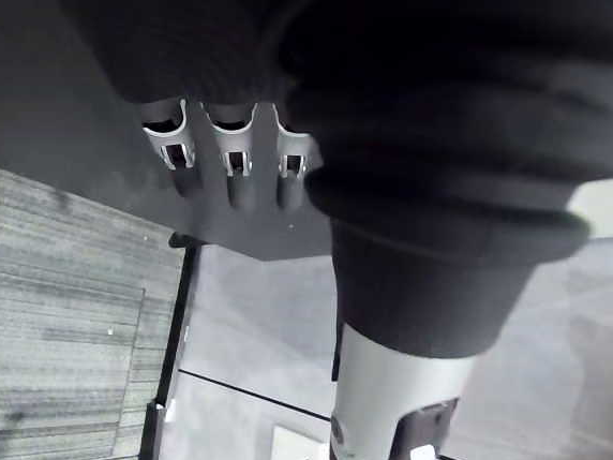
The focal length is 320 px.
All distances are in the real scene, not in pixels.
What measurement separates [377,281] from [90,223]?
679 millimetres

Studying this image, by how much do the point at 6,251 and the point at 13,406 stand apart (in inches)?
9.35

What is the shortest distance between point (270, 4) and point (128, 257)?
2.296 feet

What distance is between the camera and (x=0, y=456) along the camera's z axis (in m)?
0.45

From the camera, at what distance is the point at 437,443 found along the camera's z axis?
0.213 ft

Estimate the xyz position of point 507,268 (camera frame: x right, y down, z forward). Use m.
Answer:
(0.029, 0.006, 0.047)

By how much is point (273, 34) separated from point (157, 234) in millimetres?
722

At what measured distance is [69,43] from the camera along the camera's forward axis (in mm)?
154

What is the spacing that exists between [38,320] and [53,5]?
0.55 metres

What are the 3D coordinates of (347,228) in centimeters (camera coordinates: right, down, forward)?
(0.7, 0.0, 5.3)

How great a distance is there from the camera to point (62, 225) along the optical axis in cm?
55.9

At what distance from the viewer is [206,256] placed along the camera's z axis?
0.75 m

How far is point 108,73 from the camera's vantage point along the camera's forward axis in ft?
0.20

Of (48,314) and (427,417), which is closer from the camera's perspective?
(427,417)

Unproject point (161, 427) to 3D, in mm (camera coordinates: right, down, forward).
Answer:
(-305, 414, 655)

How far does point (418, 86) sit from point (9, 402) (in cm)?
68.9

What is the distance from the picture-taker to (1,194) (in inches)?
19.71

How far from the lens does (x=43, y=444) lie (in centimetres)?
49.5

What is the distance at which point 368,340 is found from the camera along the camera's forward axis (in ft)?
0.20

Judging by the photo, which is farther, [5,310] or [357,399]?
[5,310]

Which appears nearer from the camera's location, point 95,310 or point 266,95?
point 266,95
